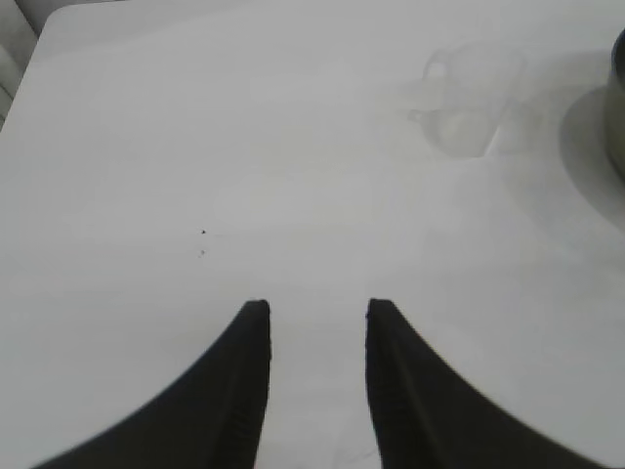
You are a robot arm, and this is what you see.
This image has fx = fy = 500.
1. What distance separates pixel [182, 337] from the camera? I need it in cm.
31.6 centimeters
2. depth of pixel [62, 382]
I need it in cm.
30.4 centimeters
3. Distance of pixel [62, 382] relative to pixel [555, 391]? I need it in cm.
28.6 centimeters
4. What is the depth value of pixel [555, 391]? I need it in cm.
28.6 centimeters
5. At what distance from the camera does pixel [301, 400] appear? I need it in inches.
11.4 inches
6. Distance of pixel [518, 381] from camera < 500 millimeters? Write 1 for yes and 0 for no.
1
